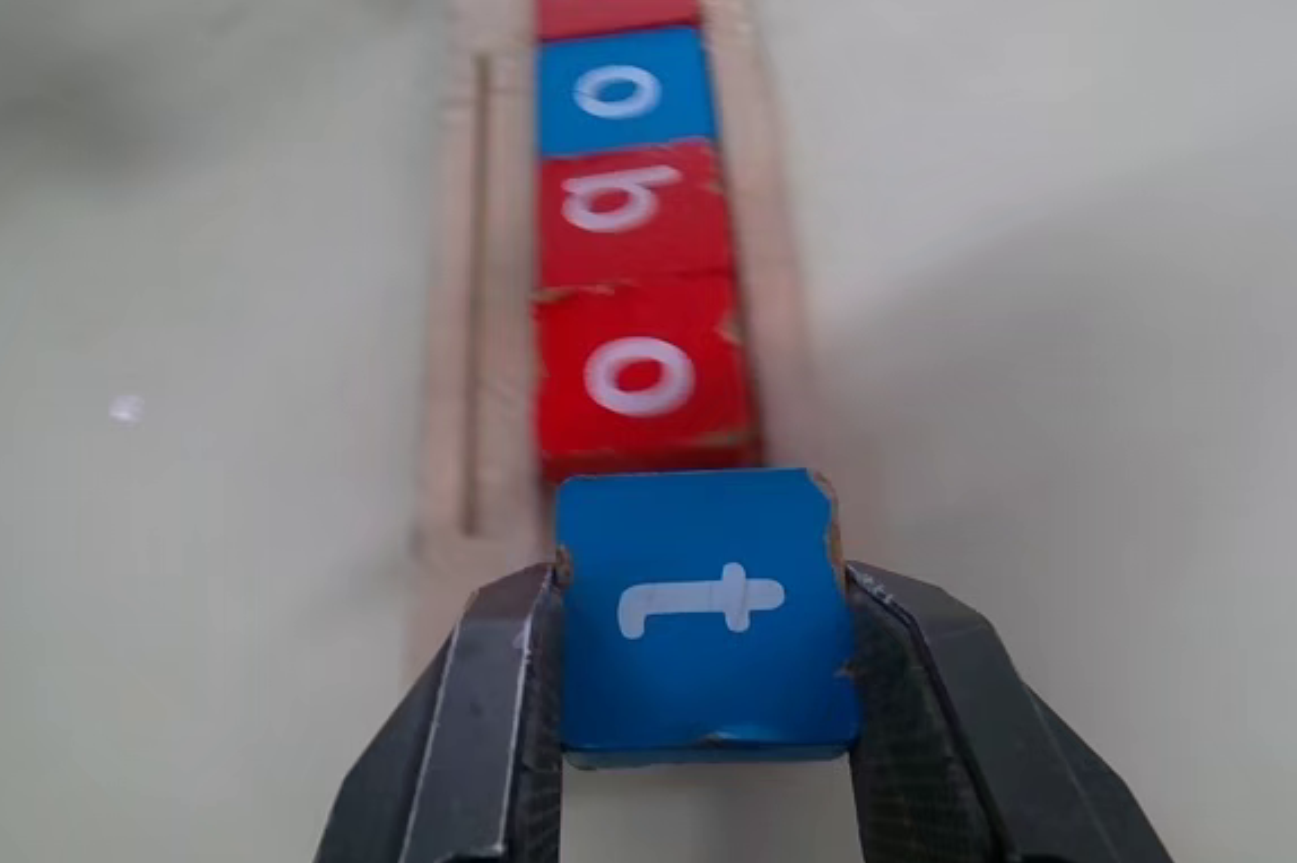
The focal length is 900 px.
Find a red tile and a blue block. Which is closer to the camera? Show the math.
Red tile: pixel (642, 213), depth ≈ 14.0 cm
Blue block: pixel (708, 617), depth ≈ 9.2 cm
Compare the depths: 9.2 < 14.0
Closer: blue block
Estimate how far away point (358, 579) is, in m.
0.127
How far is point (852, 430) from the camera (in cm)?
12.9
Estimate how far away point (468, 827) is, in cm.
6.0
